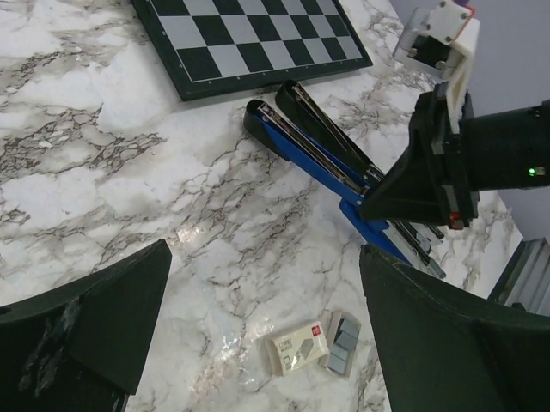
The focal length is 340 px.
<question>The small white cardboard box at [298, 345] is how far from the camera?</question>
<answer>Roughly 29.3 cm</answer>
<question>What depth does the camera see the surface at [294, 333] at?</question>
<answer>Roughly 29.5 cm</answer>
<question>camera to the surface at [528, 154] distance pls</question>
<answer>Roughly 21.7 cm</answer>
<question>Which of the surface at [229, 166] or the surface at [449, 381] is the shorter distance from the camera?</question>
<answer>The surface at [449, 381]</answer>
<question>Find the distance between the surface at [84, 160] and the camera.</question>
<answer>Roughly 26.0 cm</answer>
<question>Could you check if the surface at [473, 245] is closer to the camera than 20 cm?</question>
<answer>Nope</answer>
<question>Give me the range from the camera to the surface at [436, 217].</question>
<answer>Roughly 28.7 cm</answer>
